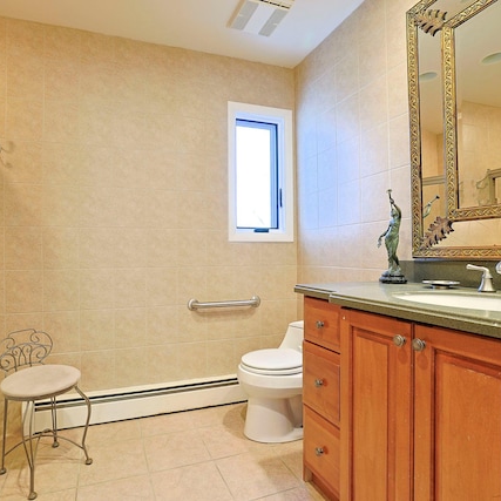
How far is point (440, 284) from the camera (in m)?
1.325
